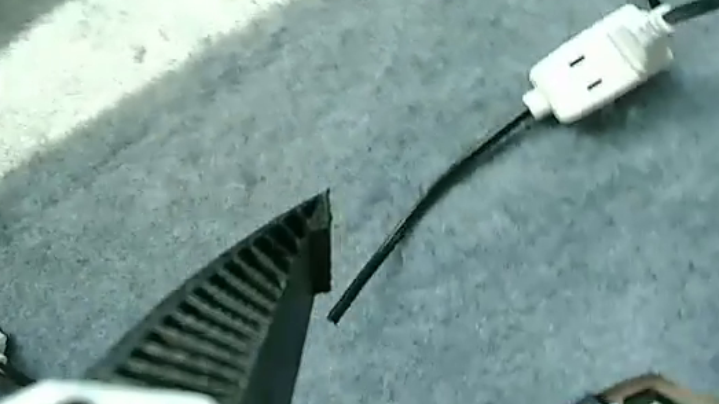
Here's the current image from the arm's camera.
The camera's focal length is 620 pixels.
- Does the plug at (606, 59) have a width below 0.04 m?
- Yes
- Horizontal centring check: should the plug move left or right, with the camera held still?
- Left
